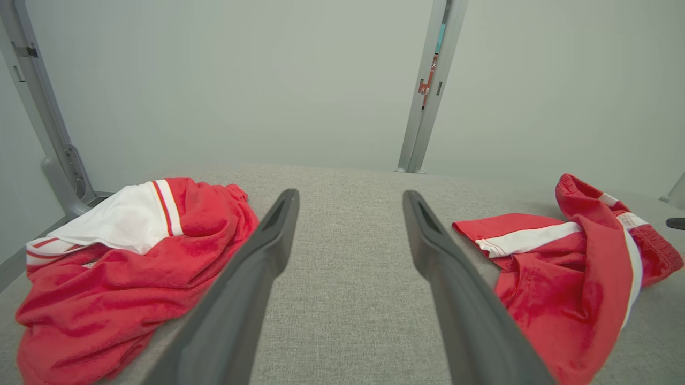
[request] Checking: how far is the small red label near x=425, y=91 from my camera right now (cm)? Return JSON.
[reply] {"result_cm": 70}
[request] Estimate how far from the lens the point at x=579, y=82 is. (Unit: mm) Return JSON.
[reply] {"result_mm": 686}
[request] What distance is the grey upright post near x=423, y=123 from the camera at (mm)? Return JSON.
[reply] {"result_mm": 738}
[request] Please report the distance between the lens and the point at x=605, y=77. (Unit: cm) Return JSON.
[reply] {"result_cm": 68}
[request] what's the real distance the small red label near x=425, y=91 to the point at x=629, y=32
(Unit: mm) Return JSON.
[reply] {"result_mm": 542}
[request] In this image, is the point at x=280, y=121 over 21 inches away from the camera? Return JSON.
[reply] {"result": true}
